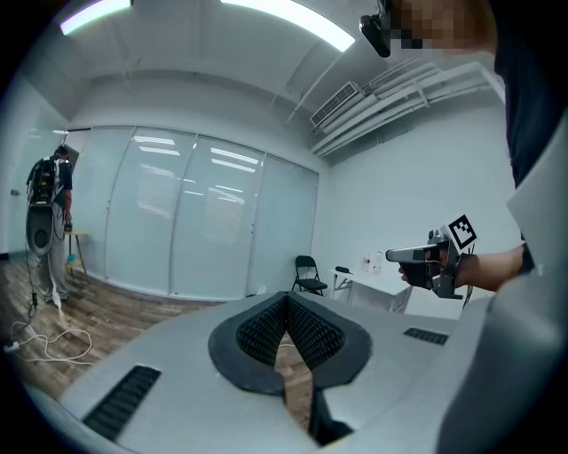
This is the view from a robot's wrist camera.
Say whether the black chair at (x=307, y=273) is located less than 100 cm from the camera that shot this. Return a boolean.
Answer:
False
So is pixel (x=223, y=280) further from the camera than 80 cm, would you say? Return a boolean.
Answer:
True
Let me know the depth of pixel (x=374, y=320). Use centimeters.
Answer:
About 5.1 cm
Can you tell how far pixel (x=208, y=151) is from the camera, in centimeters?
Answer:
About 171.3 cm
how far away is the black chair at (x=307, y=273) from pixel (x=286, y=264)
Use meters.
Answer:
About 0.513 m
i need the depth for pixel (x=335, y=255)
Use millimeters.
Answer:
About 2216 mm
